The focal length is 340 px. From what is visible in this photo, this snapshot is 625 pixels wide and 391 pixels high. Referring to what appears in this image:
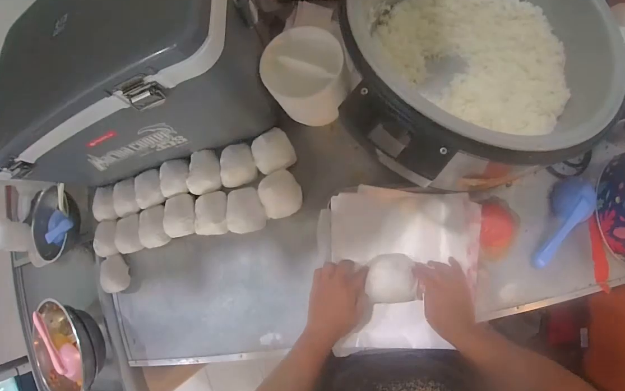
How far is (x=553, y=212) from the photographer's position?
1.856ft

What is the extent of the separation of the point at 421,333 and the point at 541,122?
41.9 cm

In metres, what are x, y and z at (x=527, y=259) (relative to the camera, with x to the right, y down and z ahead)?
(0.417, 0.116, 0.566)

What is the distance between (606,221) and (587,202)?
0.058 metres

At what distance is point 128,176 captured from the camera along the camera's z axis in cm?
68.2

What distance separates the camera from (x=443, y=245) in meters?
0.581

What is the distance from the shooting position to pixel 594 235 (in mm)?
525

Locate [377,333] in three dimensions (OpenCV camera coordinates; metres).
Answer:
(0.114, 0.252, 0.584)

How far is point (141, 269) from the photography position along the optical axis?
27.66 inches

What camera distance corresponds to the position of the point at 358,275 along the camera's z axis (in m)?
0.576

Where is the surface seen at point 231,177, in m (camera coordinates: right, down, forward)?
(-0.158, -0.038, 0.651)

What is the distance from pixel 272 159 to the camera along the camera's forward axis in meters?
0.639

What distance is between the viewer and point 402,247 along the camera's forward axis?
1.984ft

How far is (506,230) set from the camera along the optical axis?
54.4cm
